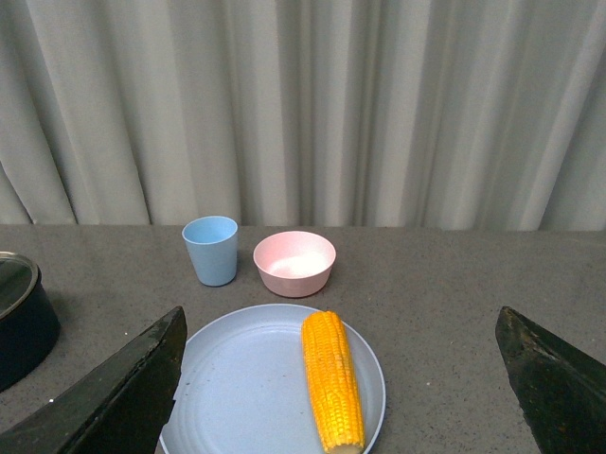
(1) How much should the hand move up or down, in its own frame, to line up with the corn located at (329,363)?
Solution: 0.224 m down
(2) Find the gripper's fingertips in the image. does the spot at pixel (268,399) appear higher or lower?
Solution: lower
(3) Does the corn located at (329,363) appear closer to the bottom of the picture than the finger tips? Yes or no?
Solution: yes
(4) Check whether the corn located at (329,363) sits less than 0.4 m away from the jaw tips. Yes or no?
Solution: yes
